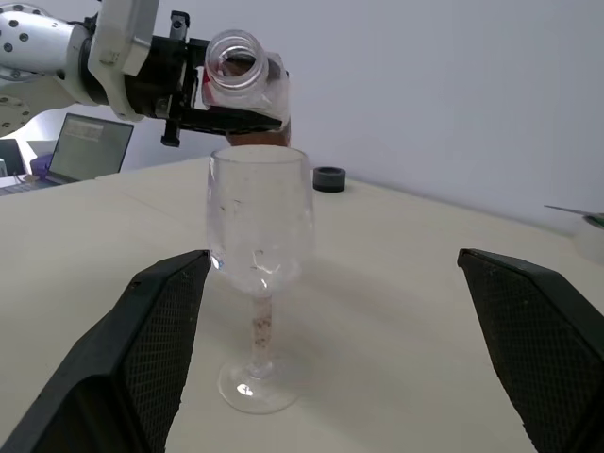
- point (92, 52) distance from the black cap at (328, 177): 20 inches.
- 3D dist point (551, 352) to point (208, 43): 11 inches.
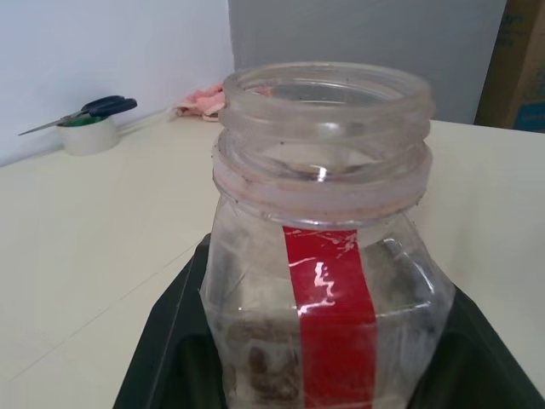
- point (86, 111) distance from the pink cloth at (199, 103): 8 inches.
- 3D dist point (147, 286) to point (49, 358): 3 inches.
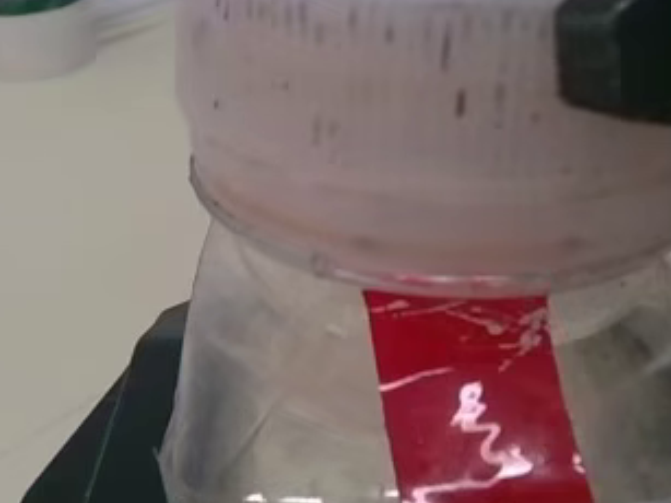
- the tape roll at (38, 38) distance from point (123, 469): 23 inches.
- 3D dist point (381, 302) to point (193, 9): 1 inch.
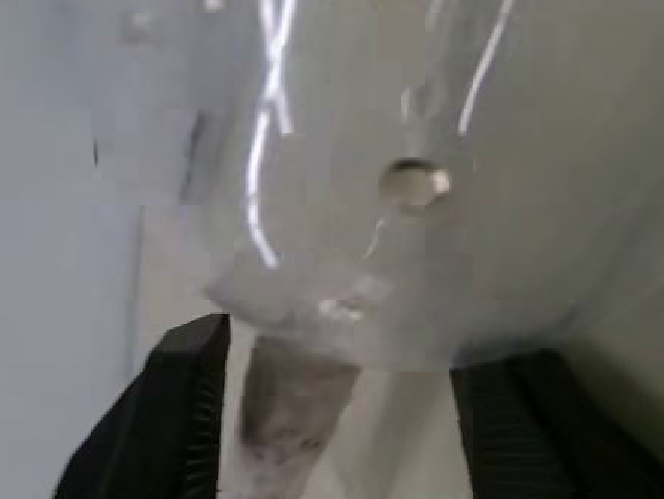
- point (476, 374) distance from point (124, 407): 2 inches.
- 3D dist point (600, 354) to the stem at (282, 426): 2 inches.
